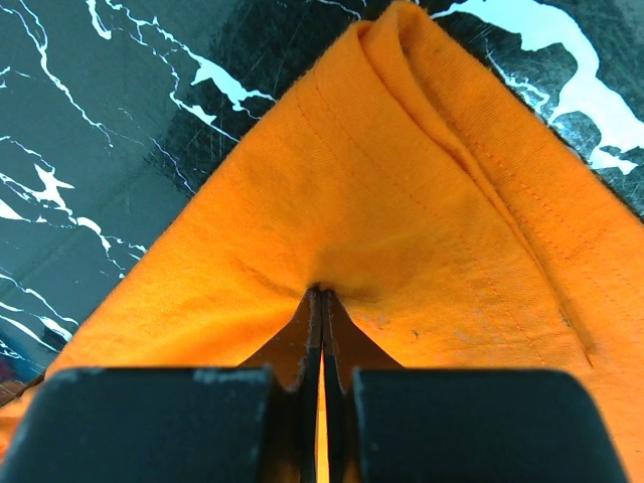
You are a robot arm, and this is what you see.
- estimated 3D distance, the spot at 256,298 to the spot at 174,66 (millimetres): 83
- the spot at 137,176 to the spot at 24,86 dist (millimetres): 41
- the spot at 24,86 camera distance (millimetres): 121
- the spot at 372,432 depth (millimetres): 31
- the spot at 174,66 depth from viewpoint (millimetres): 106
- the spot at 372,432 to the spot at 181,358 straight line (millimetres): 171
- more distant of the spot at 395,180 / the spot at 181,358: spot at 181,358
